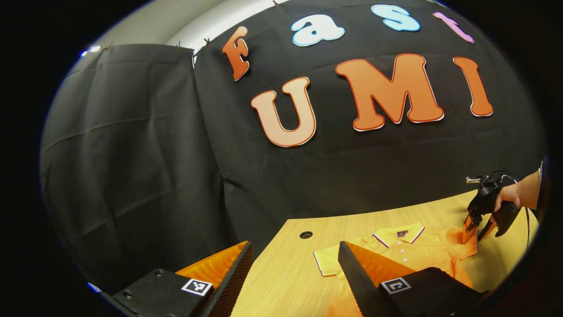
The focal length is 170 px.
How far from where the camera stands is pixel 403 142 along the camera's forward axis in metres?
0.539

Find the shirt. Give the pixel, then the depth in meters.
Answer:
[411, 250], 0.326 meters

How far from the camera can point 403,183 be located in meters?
0.574

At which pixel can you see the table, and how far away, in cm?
(283, 290), 34.1 cm

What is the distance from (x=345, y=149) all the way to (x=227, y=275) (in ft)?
2.169

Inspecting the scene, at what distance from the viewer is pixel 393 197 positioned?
60.6cm

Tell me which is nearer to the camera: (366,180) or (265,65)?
(366,180)

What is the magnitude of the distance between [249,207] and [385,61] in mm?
1005

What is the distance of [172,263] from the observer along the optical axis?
51.8 cm

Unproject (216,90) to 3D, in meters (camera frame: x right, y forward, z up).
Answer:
(-0.393, 0.909, 0.466)

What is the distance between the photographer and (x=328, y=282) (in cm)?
33.4

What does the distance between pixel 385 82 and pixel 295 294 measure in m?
0.855

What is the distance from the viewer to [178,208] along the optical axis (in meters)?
0.647

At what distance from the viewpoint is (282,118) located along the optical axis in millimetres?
765

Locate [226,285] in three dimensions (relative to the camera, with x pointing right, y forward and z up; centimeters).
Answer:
(-3.6, 7.2, -8.5)

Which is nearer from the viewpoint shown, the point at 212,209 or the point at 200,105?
the point at 212,209

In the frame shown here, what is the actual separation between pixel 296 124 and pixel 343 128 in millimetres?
207

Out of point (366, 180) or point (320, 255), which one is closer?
point (320, 255)

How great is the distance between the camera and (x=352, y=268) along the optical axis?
0.095m
